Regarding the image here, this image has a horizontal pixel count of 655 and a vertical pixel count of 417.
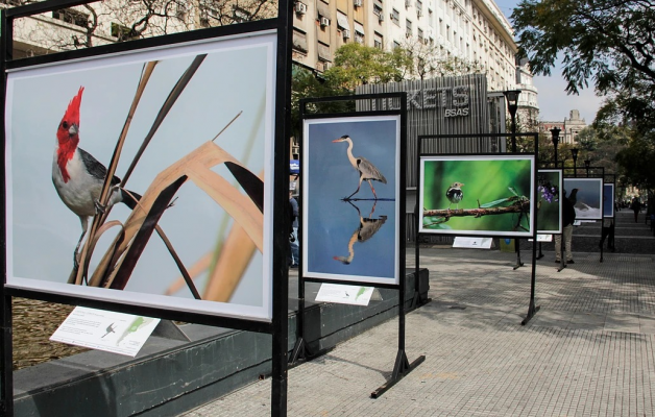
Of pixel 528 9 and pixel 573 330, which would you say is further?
pixel 528 9

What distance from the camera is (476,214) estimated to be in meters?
9.05

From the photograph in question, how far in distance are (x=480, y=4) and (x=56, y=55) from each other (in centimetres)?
7402

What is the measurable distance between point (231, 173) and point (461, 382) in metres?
3.91

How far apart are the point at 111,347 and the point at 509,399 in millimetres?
3443

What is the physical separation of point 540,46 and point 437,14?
41.3 metres

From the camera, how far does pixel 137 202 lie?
2.63 meters

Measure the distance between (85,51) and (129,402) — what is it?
7.40 feet

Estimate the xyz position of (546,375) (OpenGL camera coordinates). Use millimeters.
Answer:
(2071, -1586, -5703)

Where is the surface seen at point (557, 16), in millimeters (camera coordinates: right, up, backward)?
(6106, 5109, -15977)

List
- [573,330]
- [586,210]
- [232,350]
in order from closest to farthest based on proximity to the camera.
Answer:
1. [232,350]
2. [573,330]
3. [586,210]

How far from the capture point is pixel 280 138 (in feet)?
7.45

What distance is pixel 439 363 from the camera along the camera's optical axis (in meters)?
6.18

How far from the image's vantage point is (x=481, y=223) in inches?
355

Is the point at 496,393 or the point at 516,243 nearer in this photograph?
the point at 496,393

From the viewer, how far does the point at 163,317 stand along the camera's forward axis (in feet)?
8.26

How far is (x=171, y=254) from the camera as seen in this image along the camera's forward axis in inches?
99.8

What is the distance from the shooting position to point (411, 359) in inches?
250

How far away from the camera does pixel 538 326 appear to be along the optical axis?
7.98 m

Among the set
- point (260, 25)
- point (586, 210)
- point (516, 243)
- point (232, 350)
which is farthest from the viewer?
point (586, 210)

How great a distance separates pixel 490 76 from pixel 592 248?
189 feet

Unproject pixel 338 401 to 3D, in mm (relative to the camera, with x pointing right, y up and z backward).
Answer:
(90, -1597, -4969)

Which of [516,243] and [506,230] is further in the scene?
[516,243]
